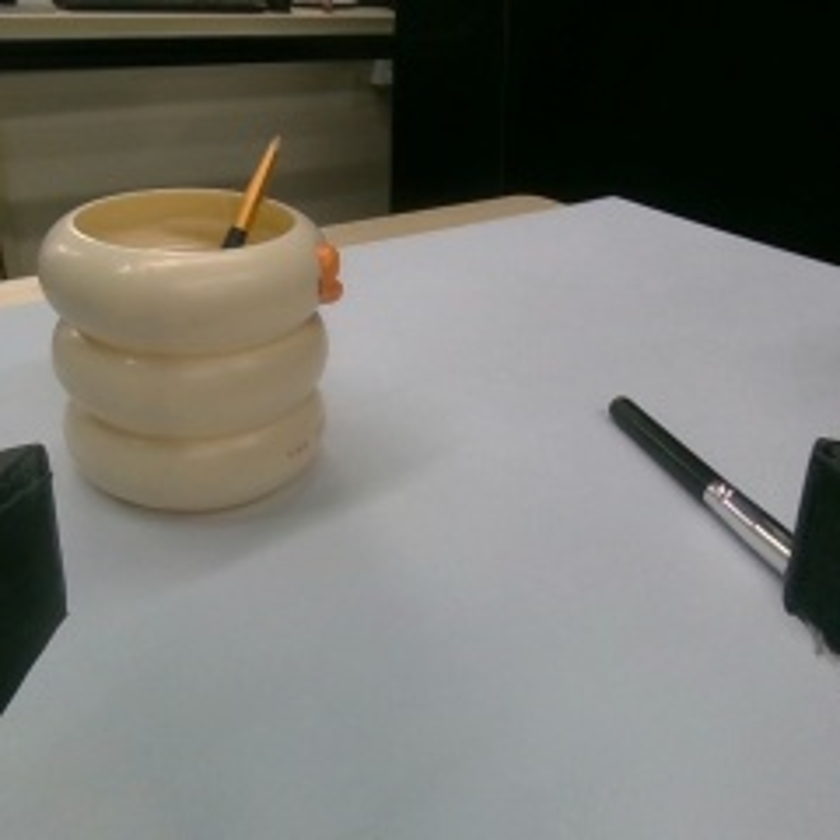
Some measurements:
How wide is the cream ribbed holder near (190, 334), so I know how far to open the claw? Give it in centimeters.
9.6 cm.

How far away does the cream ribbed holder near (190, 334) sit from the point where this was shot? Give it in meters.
0.240 m.

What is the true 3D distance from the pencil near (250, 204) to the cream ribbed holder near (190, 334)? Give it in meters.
0.078 m.

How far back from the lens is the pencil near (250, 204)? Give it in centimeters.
29.3 cm.

